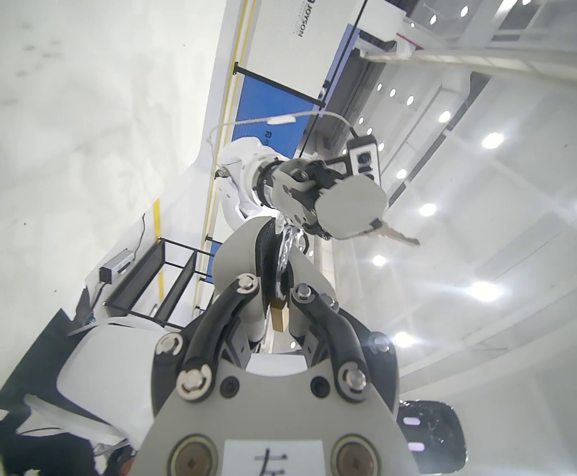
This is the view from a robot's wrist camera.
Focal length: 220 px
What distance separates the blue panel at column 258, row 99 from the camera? Somewhere near 269.5 centimeters.
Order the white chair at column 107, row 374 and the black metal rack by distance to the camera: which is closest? The white chair is in front.
